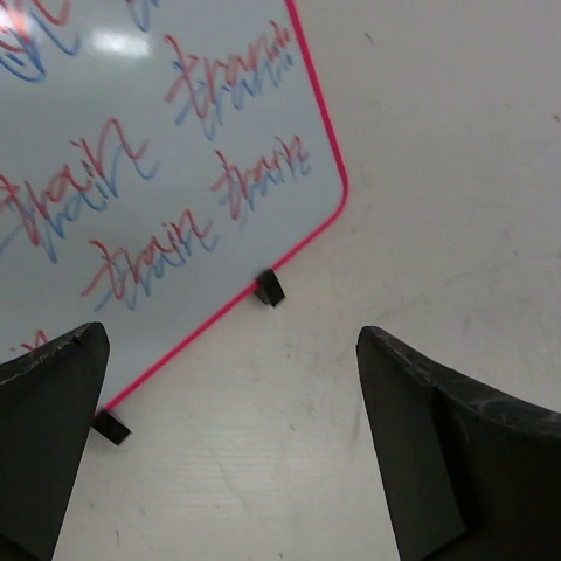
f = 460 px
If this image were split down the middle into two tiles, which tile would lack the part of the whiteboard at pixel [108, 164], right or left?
right
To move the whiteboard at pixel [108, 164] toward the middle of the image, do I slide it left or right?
right
